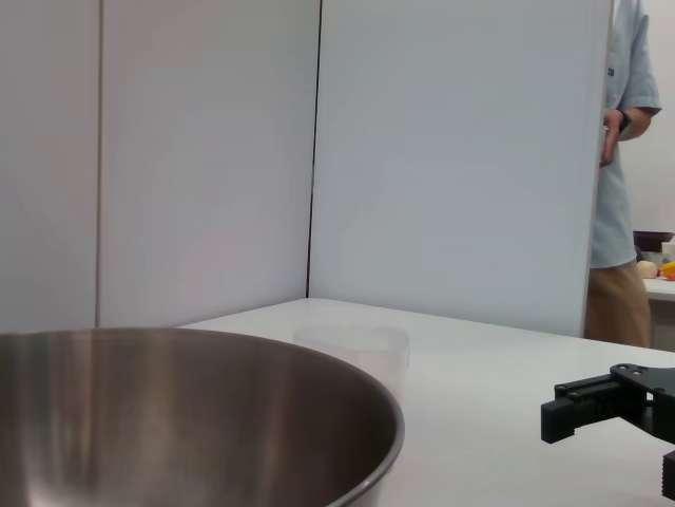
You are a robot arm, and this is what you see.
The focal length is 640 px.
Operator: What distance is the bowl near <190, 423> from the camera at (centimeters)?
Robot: About 34.2 centimeters.
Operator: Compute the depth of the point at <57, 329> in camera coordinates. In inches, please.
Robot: About 23.6 inches.
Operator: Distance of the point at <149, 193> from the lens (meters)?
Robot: About 0.680 meters.
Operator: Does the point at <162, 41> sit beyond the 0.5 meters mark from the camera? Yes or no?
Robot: Yes.
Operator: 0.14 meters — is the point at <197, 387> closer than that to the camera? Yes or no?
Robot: No.
